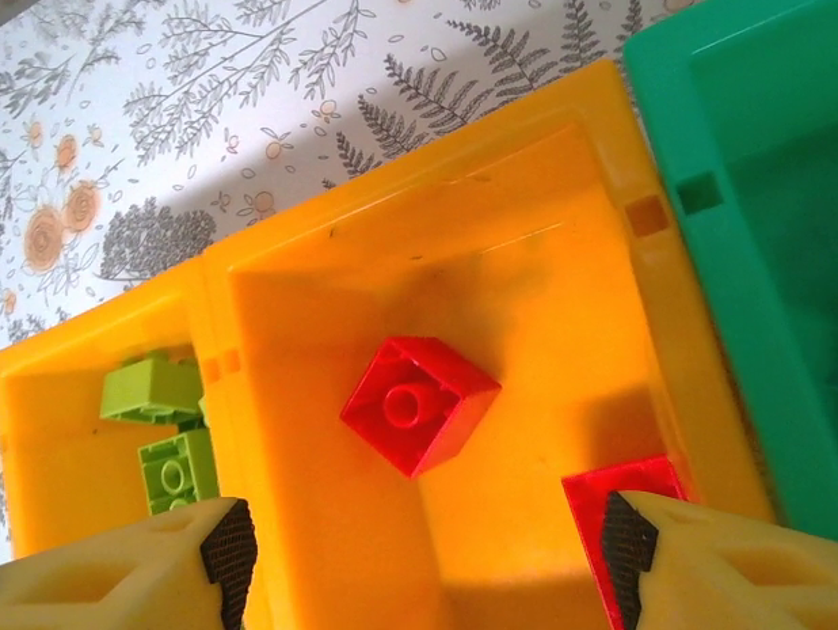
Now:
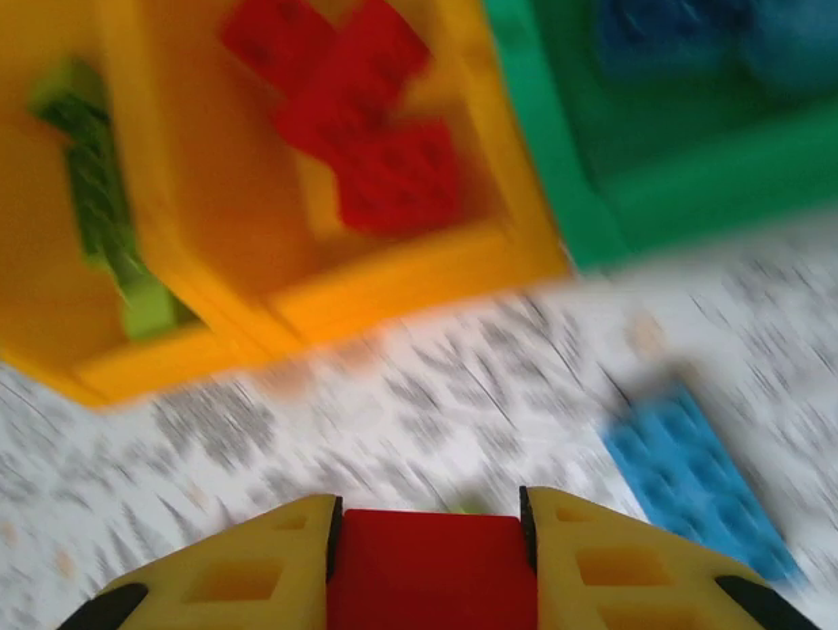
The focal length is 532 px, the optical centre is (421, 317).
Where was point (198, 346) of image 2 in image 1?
out of view
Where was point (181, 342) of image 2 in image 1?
out of view
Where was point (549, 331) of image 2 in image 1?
out of view
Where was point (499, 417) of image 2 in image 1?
out of view
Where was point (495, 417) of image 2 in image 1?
out of view
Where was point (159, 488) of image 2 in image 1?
out of view
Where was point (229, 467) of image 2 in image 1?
out of view
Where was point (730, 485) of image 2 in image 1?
out of view
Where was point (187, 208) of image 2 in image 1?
out of view
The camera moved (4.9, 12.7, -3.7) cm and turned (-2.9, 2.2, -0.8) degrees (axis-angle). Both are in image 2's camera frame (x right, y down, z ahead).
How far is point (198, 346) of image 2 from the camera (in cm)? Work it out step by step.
Match in image 1: out of view, so can't triangulate
Depth ~ 21.9 cm
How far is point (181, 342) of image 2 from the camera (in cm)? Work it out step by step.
Match in image 1: out of view, so can't triangulate
Depth ~ 22.0 cm
